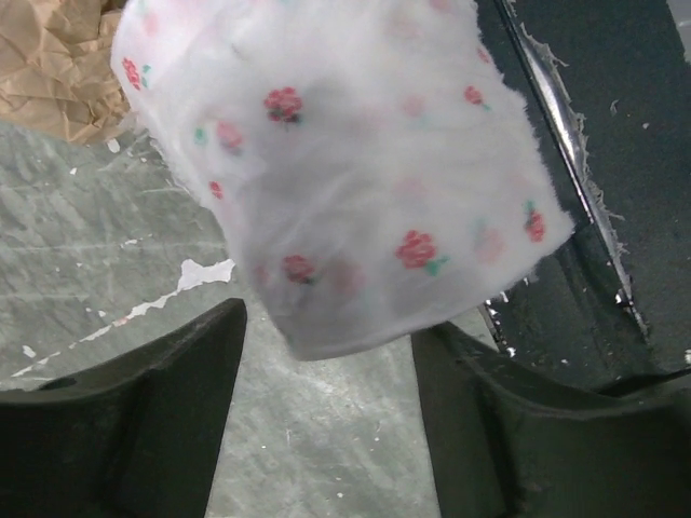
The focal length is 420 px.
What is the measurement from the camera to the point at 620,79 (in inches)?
7.03

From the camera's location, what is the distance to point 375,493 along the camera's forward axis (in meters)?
0.24

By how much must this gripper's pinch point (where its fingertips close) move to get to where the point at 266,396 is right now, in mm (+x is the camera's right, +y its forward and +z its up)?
(-46, 91, -58)

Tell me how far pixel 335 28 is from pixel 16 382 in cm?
29.3

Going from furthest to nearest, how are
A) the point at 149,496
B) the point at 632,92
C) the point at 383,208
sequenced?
the point at 632,92 > the point at 383,208 > the point at 149,496

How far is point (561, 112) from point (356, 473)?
215 millimetres

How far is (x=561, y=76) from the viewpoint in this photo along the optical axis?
18.1 centimetres

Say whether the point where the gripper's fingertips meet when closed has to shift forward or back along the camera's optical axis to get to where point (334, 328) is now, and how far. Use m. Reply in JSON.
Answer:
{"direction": "back", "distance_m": 0.037}

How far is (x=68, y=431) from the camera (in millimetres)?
57

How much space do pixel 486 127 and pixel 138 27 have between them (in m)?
0.10

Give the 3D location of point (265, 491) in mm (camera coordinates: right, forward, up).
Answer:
(-48, 254, -139)

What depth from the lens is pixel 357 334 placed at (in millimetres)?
111

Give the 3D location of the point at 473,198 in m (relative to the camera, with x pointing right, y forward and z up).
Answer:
(0.032, 0.105, 0.016)

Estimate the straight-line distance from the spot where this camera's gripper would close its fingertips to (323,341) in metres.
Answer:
0.04

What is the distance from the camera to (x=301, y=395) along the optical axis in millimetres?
237

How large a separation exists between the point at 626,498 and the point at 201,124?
11.3cm

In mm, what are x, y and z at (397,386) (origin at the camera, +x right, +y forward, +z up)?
(29, 228, -67)

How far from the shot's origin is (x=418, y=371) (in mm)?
138

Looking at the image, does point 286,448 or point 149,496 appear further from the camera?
point 286,448

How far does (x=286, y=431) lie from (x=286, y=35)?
209 millimetres

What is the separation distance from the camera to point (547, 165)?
19.2 centimetres

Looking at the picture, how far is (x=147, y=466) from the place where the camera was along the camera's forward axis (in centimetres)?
8.0

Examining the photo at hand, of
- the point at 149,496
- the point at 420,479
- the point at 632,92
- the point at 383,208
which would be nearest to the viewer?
the point at 149,496

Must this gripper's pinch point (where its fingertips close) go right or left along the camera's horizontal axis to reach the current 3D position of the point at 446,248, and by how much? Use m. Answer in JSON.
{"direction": "right", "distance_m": 0.024}

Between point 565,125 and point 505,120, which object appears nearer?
point 505,120

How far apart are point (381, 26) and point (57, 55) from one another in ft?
0.34

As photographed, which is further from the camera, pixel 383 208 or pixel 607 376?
pixel 607 376
